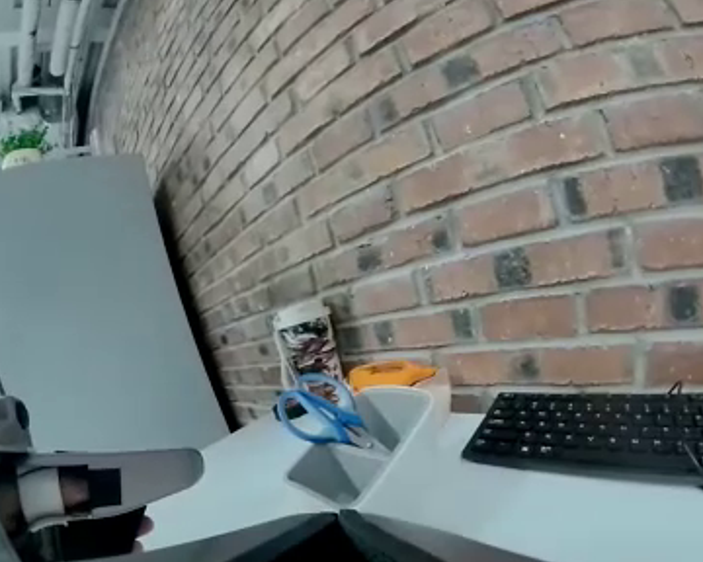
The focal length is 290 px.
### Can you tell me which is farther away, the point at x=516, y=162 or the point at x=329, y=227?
point at x=329, y=227

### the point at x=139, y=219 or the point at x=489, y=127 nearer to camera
point at x=489, y=127

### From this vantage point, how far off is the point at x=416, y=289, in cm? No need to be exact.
39

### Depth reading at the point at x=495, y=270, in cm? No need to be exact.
32

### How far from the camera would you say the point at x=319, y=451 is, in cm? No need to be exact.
22

